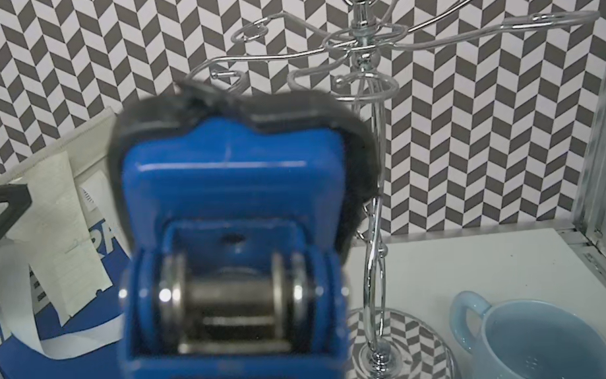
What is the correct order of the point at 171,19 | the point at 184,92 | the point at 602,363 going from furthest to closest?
the point at 171,19, the point at 602,363, the point at 184,92

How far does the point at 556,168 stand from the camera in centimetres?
63.4

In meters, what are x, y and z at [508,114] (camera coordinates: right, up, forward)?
(0.237, 0.086, 0.597)

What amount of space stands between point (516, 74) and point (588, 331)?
272 millimetres

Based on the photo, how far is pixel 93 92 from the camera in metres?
0.520

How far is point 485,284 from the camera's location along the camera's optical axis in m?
0.606

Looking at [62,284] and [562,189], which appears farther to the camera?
[562,189]

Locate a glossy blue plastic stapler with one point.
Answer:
(233, 203)

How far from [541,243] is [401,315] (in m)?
0.253

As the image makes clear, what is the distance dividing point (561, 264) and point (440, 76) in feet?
0.889

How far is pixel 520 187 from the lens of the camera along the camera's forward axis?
64.7cm

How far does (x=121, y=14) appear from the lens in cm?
48.0

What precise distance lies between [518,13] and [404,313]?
330 millimetres

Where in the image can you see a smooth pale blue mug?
(535, 374)

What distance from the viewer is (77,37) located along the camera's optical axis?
0.485 m

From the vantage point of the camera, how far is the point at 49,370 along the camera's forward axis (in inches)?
14.40

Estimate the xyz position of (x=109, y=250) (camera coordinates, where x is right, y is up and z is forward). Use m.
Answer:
(-0.187, -0.056, 0.402)

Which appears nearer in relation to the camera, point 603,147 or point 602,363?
point 602,363

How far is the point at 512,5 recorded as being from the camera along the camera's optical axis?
533 mm
